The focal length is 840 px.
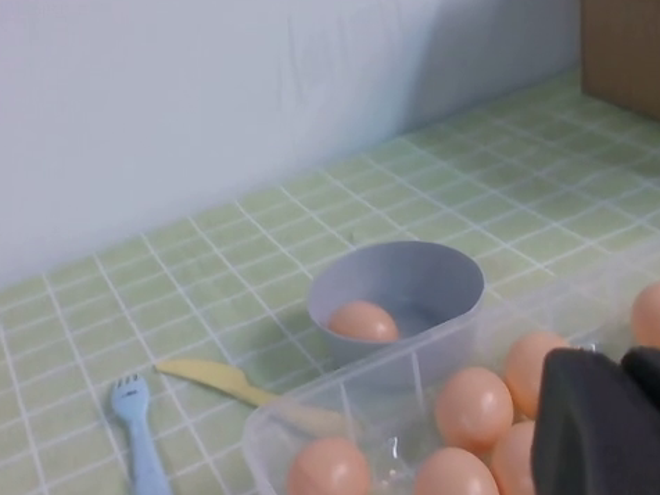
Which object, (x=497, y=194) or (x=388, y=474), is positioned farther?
(x=497, y=194)

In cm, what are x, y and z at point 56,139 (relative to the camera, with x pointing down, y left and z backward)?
(-9.3, 23.4, -71.3)

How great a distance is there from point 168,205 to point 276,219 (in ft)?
0.352

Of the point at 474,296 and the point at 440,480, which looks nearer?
the point at 440,480

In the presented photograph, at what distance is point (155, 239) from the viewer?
2.583ft

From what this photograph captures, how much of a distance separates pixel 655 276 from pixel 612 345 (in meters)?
0.051

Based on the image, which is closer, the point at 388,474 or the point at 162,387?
the point at 388,474

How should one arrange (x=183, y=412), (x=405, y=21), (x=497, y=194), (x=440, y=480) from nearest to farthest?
(x=440, y=480), (x=183, y=412), (x=497, y=194), (x=405, y=21)

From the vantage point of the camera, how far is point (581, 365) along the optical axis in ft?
0.358

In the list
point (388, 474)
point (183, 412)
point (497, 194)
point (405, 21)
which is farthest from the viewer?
point (405, 21)

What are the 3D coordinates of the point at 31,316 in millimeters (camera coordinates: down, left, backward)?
(59, 252, -706)

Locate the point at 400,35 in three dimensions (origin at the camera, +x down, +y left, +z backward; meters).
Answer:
(-0.209, -0.069, -0.832)

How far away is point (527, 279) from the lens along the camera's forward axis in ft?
2.053

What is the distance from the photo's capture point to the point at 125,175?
76.1cm

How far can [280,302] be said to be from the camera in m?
0.657

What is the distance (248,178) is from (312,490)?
44.1cm

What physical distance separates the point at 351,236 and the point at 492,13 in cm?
31.3

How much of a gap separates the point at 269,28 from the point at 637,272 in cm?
39.7

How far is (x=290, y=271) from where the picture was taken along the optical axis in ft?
2.279

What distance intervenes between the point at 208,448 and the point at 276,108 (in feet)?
1.240

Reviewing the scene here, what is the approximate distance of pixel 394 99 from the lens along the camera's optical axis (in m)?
0.866

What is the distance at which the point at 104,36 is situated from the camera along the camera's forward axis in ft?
2.267

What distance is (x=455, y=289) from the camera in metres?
0.596
